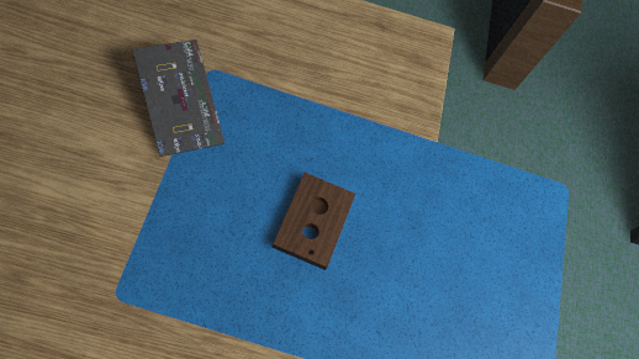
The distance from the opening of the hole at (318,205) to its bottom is 0.010 meters.
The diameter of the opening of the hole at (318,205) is 0.029 meters.
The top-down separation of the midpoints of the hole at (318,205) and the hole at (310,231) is 0.043 meters.
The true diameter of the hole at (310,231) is 0.025 meters.
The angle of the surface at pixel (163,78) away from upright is 78 deg.
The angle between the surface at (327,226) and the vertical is 90 deg.
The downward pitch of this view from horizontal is 60 deg.
